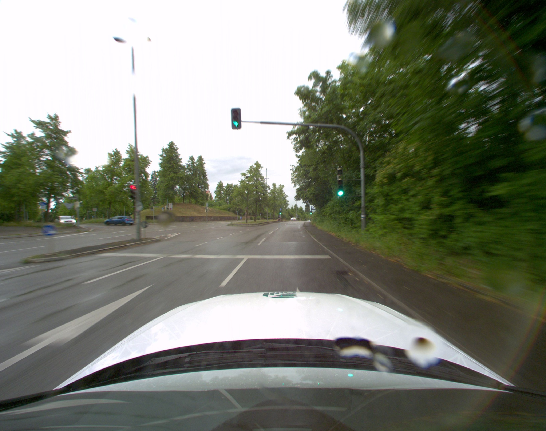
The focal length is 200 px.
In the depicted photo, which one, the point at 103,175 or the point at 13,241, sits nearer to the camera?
the point at 13,241

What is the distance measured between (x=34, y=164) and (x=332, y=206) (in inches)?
1277

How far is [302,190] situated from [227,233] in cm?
1345

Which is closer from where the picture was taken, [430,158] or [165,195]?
[430,158]

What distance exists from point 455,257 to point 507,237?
1.65 metres

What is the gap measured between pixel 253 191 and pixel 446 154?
96.9 ft

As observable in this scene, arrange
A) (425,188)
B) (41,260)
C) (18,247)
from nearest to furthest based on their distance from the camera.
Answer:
(425,188) → (41,260) → (18,247)

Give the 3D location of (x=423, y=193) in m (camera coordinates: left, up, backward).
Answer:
(-4.35, 0.60, -6.05)

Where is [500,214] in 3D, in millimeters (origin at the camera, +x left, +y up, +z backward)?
(-5080, -11, -4644)

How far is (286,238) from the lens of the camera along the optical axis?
13.5 m

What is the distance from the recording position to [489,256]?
4133mm

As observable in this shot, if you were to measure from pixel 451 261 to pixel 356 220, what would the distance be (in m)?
8.59

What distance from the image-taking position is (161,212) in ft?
150

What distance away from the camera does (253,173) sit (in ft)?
126

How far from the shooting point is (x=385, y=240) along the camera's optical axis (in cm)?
771

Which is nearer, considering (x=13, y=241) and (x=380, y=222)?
(x=380, y=222)

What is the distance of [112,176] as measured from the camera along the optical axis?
1514 inches

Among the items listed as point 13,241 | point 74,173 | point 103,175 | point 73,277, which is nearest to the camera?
point 73,277

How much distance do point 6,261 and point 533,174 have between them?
13.7 meters

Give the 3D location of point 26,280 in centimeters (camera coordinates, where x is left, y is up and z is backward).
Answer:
(588, -154, -479)

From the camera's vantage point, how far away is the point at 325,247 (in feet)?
29.7

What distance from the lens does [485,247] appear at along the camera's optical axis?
13.3ft

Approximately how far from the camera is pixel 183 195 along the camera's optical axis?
5899 centimetres
